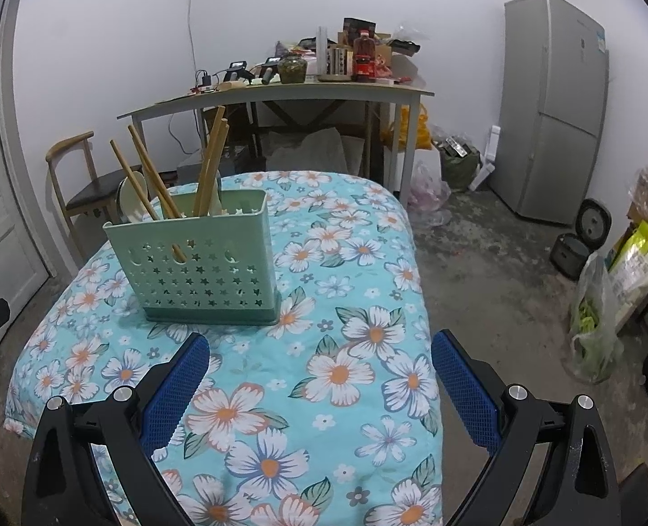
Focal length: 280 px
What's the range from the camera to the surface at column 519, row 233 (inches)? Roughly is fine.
around 55 inches
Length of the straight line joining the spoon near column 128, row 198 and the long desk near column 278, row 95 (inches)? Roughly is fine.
around 27 inches
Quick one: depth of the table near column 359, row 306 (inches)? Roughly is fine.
around 12 inches
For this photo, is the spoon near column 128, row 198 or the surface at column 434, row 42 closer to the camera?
the spoon near column 128, row 198
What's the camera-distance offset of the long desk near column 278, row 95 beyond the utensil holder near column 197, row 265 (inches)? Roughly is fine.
around 19 inches
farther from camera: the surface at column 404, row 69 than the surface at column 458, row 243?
yes
